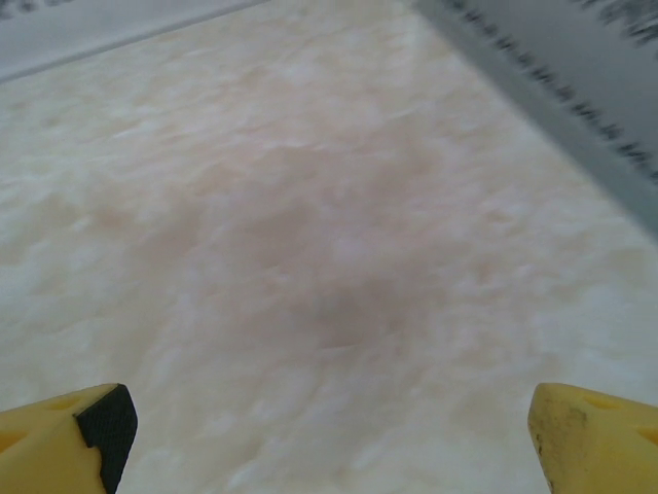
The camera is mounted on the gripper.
From the viewpoint of this photo, the spot at (88, 249) is 292 mm away.
The spot at (633, 180) appears at a camera distance of 351 mm.
The 3D distance between the spot at (45, 343) and the spot at (172, 407) comes to 100 mm.
Along the camera's viewing axis, the spot at (476, 391) is 228 mm out.
In camera coordinates, the spot at (45, 343) has a depth of 258 mm.
The distance between the lens and the spot at (37, 205) is 317 mm.
Of the spot at (429, 51) and the spot at (172, 407), the one sitting further away is the spot at (429, 51).
The direct distance between the spot at (88, 249) and the spot at (429, 51) works out to 342 mm.
